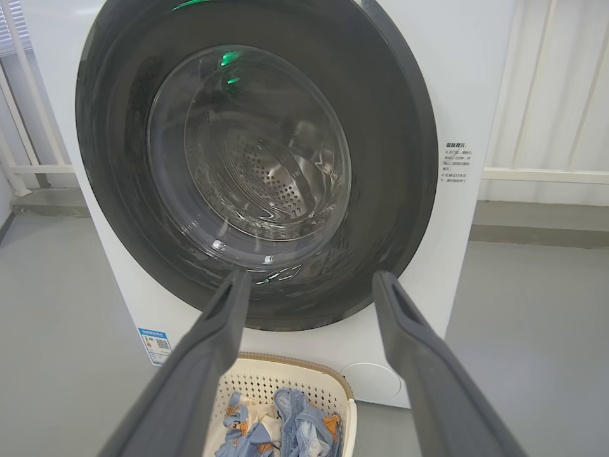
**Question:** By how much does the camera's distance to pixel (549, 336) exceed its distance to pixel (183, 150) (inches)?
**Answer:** Roughly 10.9 inches

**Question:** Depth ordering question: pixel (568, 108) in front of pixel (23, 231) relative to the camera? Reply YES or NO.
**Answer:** YES

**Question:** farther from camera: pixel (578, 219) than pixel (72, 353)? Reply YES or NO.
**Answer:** YES

